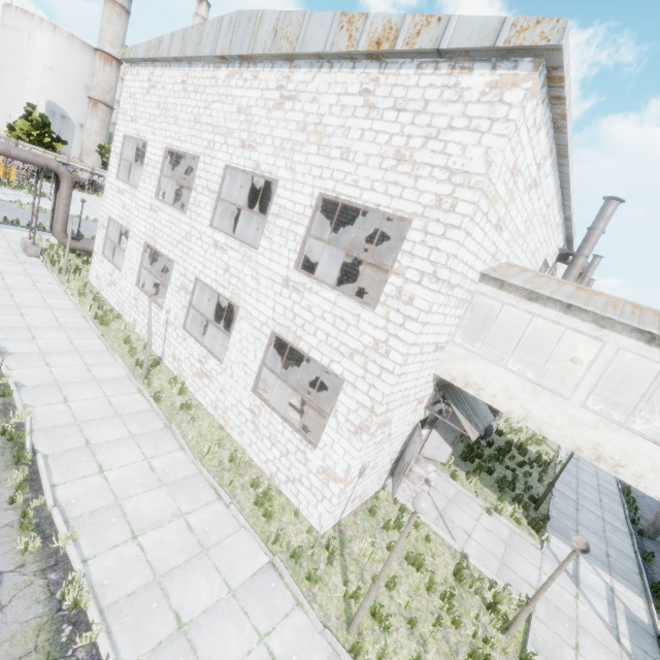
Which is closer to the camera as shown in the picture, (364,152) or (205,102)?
(364,152)

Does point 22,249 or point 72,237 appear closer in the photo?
point 22,249

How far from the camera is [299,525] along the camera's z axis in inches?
333

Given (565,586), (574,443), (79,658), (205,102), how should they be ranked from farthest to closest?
1. (205,102)
2. (565,586)
3. (574,443)
4. (79,658)

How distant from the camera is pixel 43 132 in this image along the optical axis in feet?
157

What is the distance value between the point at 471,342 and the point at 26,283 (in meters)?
19.8

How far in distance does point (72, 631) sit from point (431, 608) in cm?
708

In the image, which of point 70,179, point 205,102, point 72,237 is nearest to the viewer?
point 205,102

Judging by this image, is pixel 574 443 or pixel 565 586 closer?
pixel 574 443

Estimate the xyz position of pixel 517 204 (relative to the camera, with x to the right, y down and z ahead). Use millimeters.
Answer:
(4635, -3103, 8172)

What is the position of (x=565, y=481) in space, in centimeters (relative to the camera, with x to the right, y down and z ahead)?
(1198, 768, 1678)

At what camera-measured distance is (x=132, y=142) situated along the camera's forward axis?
17.0 meters

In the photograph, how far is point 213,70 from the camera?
11.5m

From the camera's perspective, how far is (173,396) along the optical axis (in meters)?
11.5

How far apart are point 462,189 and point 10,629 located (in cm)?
1040

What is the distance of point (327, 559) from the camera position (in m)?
7.82

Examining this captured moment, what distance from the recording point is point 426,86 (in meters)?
6.89

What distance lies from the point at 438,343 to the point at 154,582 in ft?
25.8

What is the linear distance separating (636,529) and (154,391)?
2122cm

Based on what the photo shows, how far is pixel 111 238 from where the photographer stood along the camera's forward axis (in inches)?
719

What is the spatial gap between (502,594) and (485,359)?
6.03 metres

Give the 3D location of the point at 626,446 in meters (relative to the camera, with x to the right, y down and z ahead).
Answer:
(6.22, 2.43, 6.92)

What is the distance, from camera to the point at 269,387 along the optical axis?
45.2 ft
